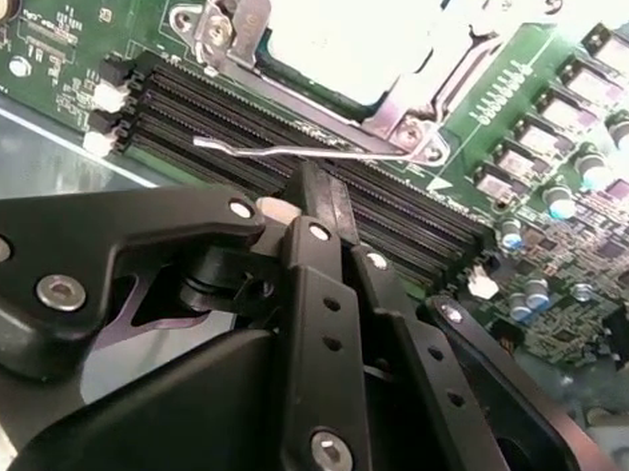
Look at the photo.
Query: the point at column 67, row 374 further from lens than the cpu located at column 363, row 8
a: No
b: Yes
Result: a
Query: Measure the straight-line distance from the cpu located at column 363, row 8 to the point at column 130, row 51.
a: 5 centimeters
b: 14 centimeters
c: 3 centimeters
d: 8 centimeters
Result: d
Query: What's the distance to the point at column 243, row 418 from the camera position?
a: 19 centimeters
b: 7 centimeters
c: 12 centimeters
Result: b
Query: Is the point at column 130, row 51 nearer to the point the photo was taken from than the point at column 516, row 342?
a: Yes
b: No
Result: a
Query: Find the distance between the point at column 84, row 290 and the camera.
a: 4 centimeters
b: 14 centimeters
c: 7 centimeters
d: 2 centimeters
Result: c
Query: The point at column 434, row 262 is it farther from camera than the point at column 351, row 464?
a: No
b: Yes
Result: b
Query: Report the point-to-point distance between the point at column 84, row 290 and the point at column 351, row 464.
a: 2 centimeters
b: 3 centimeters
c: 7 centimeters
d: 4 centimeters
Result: d
